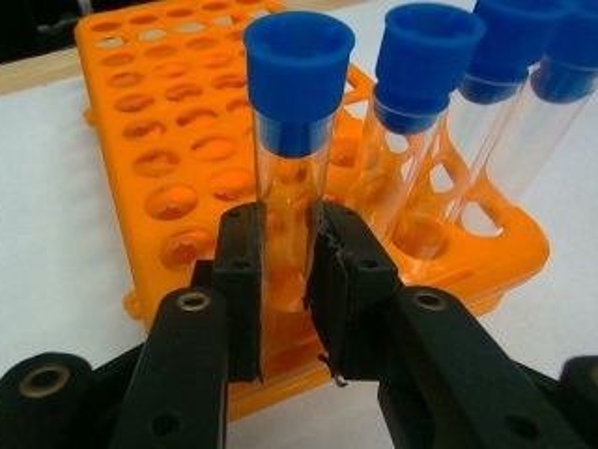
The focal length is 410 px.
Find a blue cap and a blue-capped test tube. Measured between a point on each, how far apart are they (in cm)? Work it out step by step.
Blue cap: pixel (434, 32), depth ≈ 7.0 cm
Blue-capped test tube: pixel (299, 42), depth ≈ 5.8 cm
Offset in the image plane ≈ 2.6 cm
Depth offset = 7.0 - 5.8 = 1.2 cm
Straight-line distance = √(offset in the image plane² + depth offset²) = √(2.6² + 1.2²) = 2.9 cm
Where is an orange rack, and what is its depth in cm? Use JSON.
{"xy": [161, 51], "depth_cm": 21.7}
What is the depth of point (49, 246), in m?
0.191
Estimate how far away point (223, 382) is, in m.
0.055
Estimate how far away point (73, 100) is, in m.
0.275
